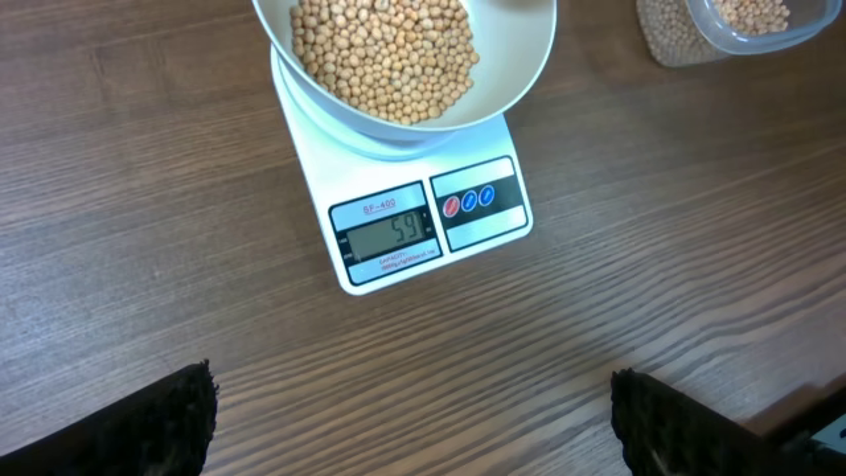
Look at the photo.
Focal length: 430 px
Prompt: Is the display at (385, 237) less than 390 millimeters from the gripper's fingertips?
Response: yes

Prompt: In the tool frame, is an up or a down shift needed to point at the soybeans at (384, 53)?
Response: up

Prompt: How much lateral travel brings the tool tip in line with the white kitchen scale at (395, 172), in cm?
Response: 1.9 centimeters left

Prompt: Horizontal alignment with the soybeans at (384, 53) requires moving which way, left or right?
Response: left

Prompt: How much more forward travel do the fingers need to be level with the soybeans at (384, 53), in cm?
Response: 22.0 centimeters

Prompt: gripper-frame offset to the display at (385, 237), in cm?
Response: 2.6 centimeters left / 5.4 centimeters down / 18.9 centimeters forward

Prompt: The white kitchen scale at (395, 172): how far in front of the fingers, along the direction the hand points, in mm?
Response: 210 millimeters

